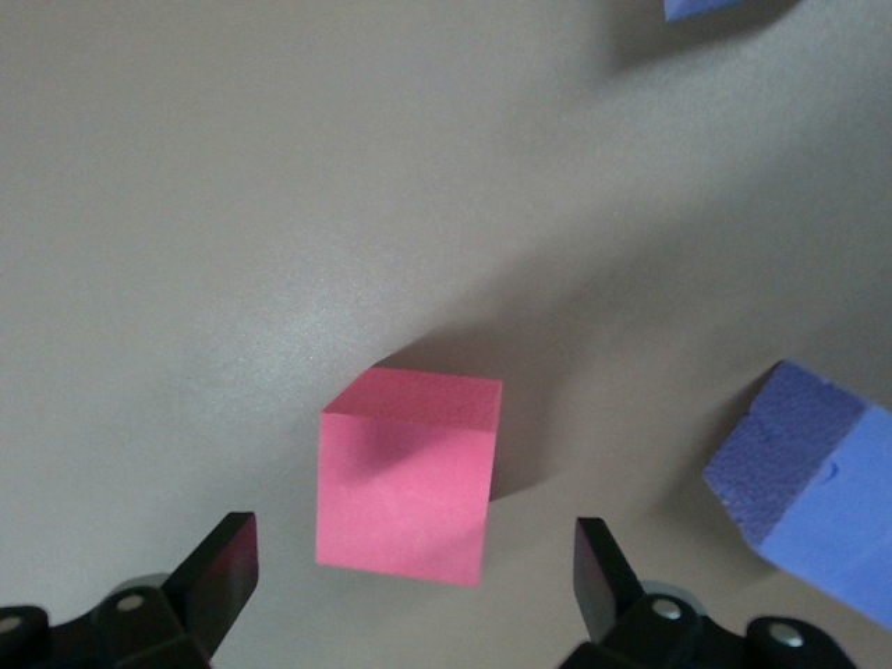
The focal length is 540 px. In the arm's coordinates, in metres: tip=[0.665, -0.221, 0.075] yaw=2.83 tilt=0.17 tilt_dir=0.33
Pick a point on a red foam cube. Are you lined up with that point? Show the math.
Red foam cube: at (407, 438)
Spot straight below the gripper: (429, 508)
Offset right in the image ≈ -0.007 m
Offset up in the image ≈ 0.026 m
Image right, in the arm's axes = (cos(yaw), sin(yaw)) = (cos(2.83), sin(2.83)) = (-0.952, 0.307)
Image up, in the arm's axes = (-sin(yaw), cos(yaw)) = (-0.307, -0.952)
Move = offset right * image right + offset up * image up = -0.007 * (-0.952, 0.307) + 0.026 * (-0.307, -0.952) = (-0.001, -0.027) m
Target = tip + move = (0.665, -0.221) + (-0.001, -0.027) = (0.664, -0.248) m
Distance to move = sqrt((-0.001)^2 + (-0.027)^2) = 0.027 m
Lined up (within 0.02 m)? 0.027 >= 0.02, so no
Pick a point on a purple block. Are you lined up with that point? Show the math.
Purple block: at (800, 474)
Spot straight below the gripper: (429, 508)
Offset right in the image ≈ 0.122 m
Offset up in the image ≈ 0.013 m
Image right, in the arm's axes = (cos(yaw), sin(yaw)) = (cos(2.83), sin(2.83)) = (-0.952, 0.307)
Image up, in the arm's axes = (-sin(yaw), cos(yaw)) = (-0.307, -0.952)
Move = offset right * image right + offset up * image up = 0.122 * (-0.952, 0.307) + 0.013 * (-0.307, -0.952) = (-0.120, 0.025) m
Target = tip + move = (0.665, -0.221) + (-0.120, 0.025) = (0.545, -0.196) m
Distance to move = sqrt((-0.120)^2 + 0.025^2) = 0.123 m
Lined up (within 0.02 m)? 0.123 >= 0.02, so no
